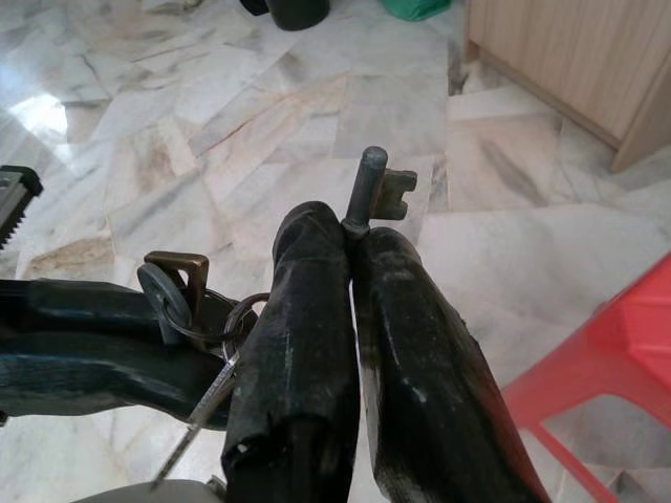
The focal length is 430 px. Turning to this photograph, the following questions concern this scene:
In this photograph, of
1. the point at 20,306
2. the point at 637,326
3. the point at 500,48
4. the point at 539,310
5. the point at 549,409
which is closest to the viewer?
the point at 20,306

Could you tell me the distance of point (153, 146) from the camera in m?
1.428

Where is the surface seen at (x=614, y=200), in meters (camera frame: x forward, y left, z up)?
(0.951, -0.643, 0.111)

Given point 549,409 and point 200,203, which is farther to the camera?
point 200,203

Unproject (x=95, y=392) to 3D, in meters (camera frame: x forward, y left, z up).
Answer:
(0.143, 0.080, -0.049)

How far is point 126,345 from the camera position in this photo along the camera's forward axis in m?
0.145

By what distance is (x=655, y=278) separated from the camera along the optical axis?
1.313ft

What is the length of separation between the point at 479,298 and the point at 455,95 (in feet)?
2.147

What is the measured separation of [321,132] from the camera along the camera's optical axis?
1.279 meters

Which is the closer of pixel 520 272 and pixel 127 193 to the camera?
pixel 520 272

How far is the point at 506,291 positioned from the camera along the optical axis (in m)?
0.895

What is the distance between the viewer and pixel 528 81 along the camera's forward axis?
1.101 m

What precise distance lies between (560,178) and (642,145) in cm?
17.5

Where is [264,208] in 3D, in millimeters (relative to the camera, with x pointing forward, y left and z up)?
(1168, 188, 114)

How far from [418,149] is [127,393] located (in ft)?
3.637

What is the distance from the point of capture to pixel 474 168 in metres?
1.083

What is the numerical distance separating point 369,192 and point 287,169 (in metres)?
1.158

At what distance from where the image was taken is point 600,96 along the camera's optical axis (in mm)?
915

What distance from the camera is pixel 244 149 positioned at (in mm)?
1317

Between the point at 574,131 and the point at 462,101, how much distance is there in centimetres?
31.0

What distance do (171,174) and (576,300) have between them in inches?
45.88

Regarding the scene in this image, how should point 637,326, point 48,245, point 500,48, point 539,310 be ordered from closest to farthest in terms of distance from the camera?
point 637,326 → point 539,310 → point 500,48 → point 48,245

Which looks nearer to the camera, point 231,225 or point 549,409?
point 549,409
